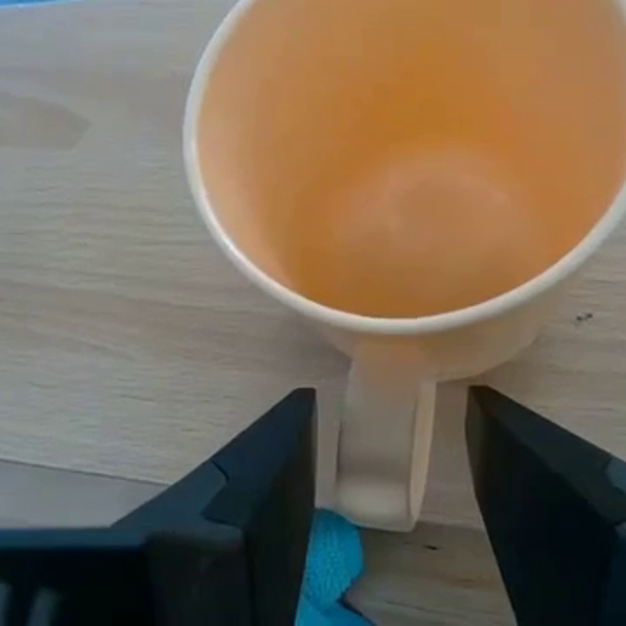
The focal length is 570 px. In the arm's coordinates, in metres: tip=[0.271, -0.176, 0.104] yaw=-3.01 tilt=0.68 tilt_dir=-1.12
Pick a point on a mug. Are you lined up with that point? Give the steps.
Mug: pixel (423, 166)
Where the gripper would land, going straight down: (405, 414)
Gap right in the picture ~ 0.003 m
Gap up in the picture ~ 0.069 m
Picture right, in the arm's axes = (cos(yaw), sin(yaw)) = (cos(-3.01), sin(-3.01)) = (-0.991, -0.131)
Picture up, in the arm's axes = (-sin(yaw), cos(yaw)) = (0.131, -0.991)
Move = gap right * picture right + gap up * picture up = 0.003 * (-0.991, -0.131) + 0.069 * (0.131, -0.991) = (0.006, -0.069) m
Target = tip + move = (0.271, -0.176) + (0.006, -0.069) = (0.277, -0.245) m
Length of the move = sqrt(0.006**2 + (-0.069)**2) = 0.069 m
Lined up (within 0.02 m)? 0.069 >= 0.02, so no
